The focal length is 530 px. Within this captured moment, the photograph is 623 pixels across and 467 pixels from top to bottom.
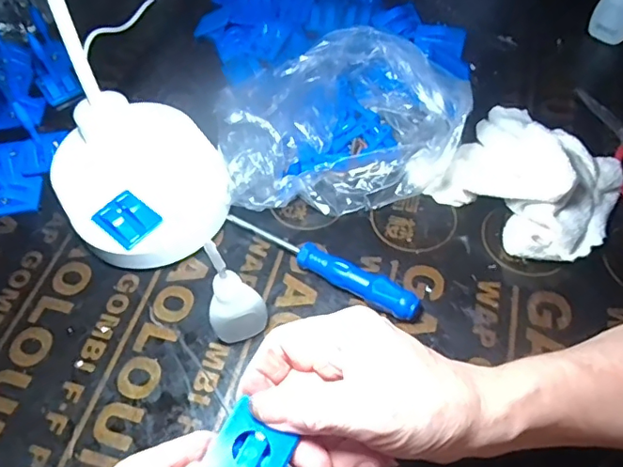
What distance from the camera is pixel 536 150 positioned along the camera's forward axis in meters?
0.37

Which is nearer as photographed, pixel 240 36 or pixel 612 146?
pixel 612 146

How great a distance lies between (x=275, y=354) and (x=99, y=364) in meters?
0.15

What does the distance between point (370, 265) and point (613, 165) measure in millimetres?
191

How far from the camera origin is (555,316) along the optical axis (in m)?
0.35

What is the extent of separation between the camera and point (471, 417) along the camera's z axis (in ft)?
0.81

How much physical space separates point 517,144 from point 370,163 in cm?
10.8

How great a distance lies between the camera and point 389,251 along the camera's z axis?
1.272 feet

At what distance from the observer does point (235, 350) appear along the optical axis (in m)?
0.35

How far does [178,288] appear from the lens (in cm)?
38.0

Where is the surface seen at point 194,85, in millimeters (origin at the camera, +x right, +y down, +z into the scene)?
(-110, -141, 499)

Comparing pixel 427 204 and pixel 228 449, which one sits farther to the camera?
pixel 427 204

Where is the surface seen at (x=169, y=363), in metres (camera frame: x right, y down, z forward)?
(-0.093, 0.085, 0.349)

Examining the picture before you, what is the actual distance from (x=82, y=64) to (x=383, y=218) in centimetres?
24.8

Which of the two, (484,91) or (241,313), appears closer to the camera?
(241,313)

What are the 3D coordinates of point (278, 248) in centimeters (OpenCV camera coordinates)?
(-2.4, 1.1, 39.0)

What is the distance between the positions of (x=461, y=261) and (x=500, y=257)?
2.7 cm

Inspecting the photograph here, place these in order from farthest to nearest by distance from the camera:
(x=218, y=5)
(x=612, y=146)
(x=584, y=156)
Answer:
(x=218, y=5), (x=612, y=146), (x=584, y=156)

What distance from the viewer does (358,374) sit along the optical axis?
258 mm

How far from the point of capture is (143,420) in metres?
0.33

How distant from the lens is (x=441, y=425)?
24.2 centimetres

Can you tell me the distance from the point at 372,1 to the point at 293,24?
0.277 ft

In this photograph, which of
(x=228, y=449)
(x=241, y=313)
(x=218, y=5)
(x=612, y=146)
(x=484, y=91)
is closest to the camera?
(x=228, y=449)
